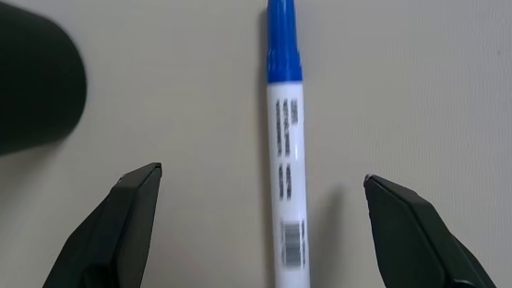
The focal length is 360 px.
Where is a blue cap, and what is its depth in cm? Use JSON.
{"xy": [283, 64], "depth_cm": 13.5}
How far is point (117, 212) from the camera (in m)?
0.093
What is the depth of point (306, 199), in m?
0.152
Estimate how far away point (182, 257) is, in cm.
17.5
